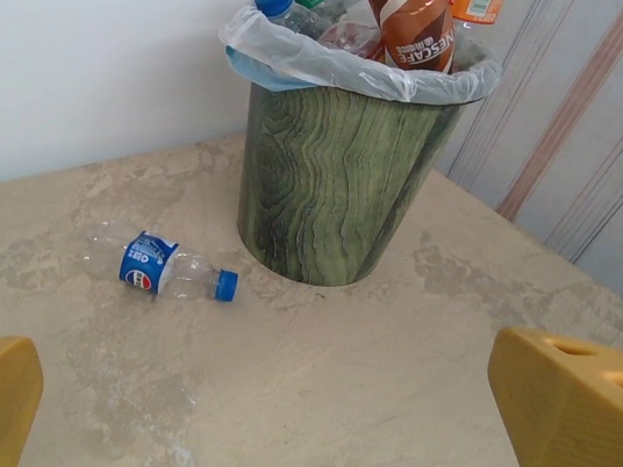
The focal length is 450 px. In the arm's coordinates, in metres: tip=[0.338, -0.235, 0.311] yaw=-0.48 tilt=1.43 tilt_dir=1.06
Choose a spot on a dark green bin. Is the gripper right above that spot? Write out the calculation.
Dark green bin: at (344, 189)
Spot straight below the gripper: below the picture
Error right in the picture ~ 0.104 m
Error up in the picture ~ 0.287 m
Picture right, in the arm's axes = (cos(yaw), sin(yaw)) = (cos(-0.48), sin(-0.48)) = (0.887, -0.462)
Picture up, in the arm's axes = (-sin(yaw), cos(yaw)) = (0.462, 0.887)
Move = error right * picture right + error up * picture up = 0.104 * (0.887, -0.462) + 0.287 * (0.462, 0.887) = (0.225, 0.207) m
New position = tip + move = (0.338, -0.235) + (0.225, 0.207) = (0.563, -0.028) m
Length of the move = sqrt(0.225**2 + 0.207**2) = 0.306 m
Lined up (within 0.02 m)? 0.306 >= 0.02, so no
